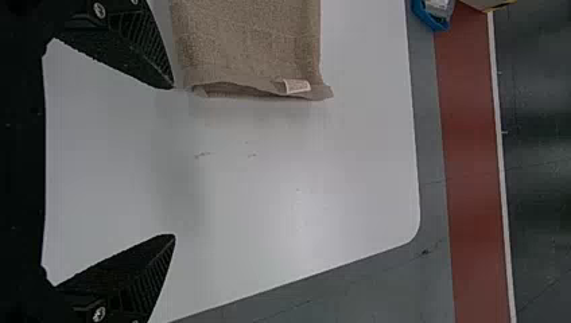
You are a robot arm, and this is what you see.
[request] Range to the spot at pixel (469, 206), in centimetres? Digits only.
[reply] 211.8
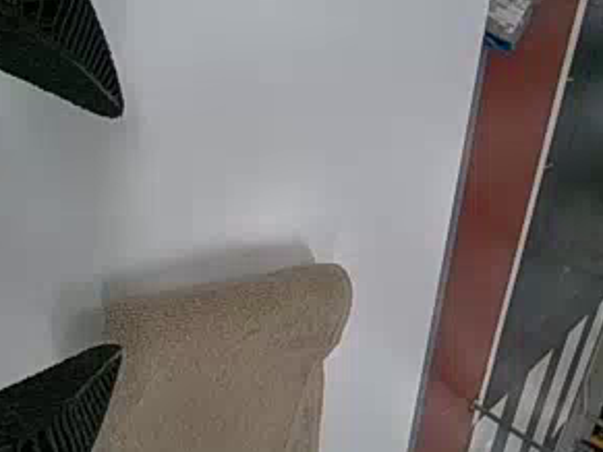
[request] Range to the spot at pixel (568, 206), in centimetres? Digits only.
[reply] 328.5
